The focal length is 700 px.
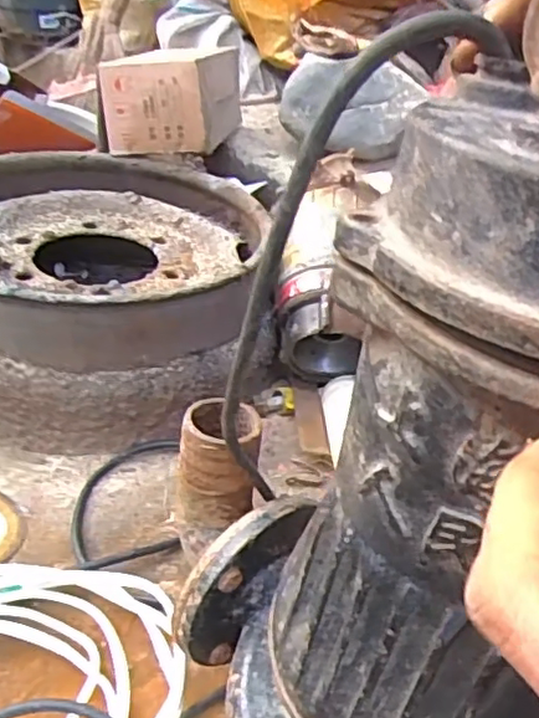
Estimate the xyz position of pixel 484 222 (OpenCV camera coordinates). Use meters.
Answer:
(0.056, -0.035, 0.184)

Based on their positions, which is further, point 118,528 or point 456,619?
point 118,528

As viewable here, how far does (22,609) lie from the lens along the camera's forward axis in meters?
0.495

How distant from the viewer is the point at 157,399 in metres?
0.676

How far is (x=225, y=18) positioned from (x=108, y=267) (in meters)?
0.560

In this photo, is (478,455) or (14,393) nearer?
(478,455)

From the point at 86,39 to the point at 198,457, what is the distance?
4.241ft

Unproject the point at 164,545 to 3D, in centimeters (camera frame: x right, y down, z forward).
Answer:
(-8.9, 16.0, 58.5)

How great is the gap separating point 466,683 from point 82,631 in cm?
33.5

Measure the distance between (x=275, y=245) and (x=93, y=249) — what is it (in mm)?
810

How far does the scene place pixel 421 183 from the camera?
20.3 cm

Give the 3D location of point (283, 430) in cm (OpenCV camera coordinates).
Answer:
(1.5, 7.9, 75.6)

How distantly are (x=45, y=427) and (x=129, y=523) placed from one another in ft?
0.426

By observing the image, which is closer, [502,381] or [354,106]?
[502,381]

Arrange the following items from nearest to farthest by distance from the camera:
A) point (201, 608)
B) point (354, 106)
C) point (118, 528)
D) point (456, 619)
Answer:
1. point (456, 619)
2. point (201, 608)
3. point (118, 528)
4. point (354, 106)

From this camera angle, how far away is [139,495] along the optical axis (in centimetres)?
65.0

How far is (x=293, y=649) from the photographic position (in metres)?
0.307

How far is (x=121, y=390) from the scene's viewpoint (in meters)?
0.663

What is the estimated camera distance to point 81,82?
4.566 feet

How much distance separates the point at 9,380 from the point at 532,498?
0.578 m

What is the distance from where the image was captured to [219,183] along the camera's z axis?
92.7 centimetres

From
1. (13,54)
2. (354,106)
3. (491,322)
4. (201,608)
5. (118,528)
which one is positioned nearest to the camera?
(491,322)

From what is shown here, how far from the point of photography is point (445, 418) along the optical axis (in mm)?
212
